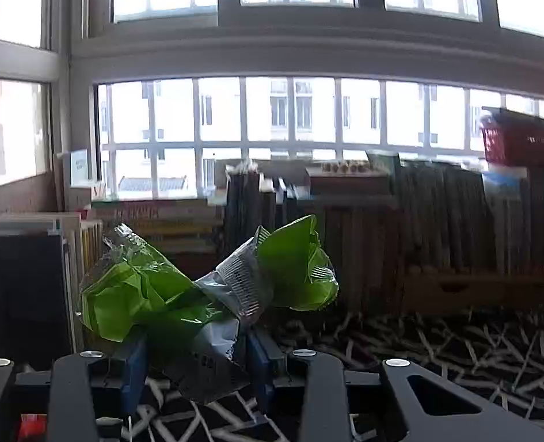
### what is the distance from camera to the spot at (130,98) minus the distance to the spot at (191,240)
Depth difference is 26cm.

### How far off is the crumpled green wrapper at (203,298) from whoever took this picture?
It's roughly 16cm from the lens.

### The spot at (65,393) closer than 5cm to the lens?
No

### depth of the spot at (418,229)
88cm, roughly.

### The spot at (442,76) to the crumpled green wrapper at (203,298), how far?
It's about 97cm.

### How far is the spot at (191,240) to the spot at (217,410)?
~34cm

